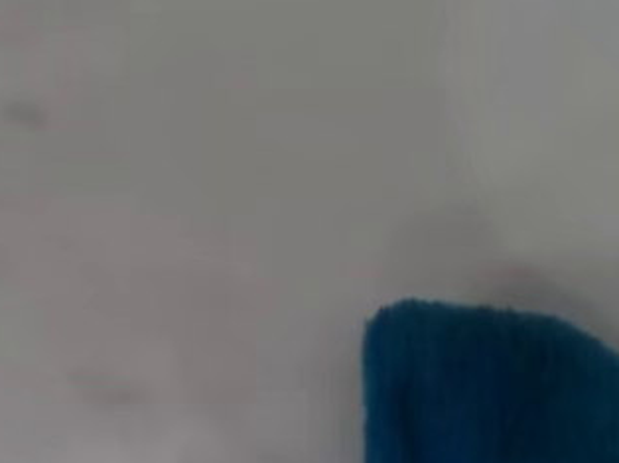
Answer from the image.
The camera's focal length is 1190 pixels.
[request] Can you tell how far the spot at pixel <176, 20> is from the camera? Round it.
[reply] It's roughly 23 cm from the lens.
[request] Depth estimate for the spot at pixel <458, 148>, please. Round it.
[reply] Maybe 23 cm.
[request] Guess how far the spot at pixel <379, 312> is from the lens. Round it.
[reply] Maybe 22 cm.
[request] What's the depth to the spot at pixel <231, 58>? Round it.
[reply] About 23 cm.
[request] Not the pixel distance, the real one: how far is the spot at pixel <379, 312> from the spot at pixel <458, 148>? Round it.
[reply] Looks like 4 cm.
[request] I'd like the distance from the camera to the spot at pixel <217, 103>. Round it.
[reply] Somewhere near 23 cm.
[request] What is the distance between the spot at pixel <251, 448> and the spot at pixel <176, 20>, measured point to point? Round it.
[reply] That's roughly 8 cm.
